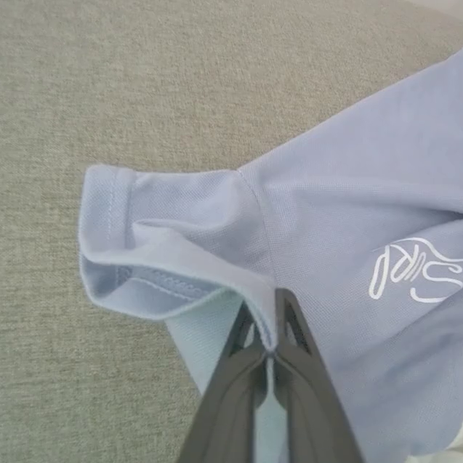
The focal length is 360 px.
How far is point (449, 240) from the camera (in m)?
0.197
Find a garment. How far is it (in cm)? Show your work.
Location: (435, 225)
Edge pixels: (340, 111), (448, 446)
Apparent span = √((448 - 340)² + (446 - 111)²) = 352 px
Real span ≈ 18.9 cm
Distance from the camera = focal length · real span / apparent span = 360 · 18.9 / 352 = 19.3 cm
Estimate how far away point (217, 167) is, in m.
0.188
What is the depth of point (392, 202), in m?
0.203
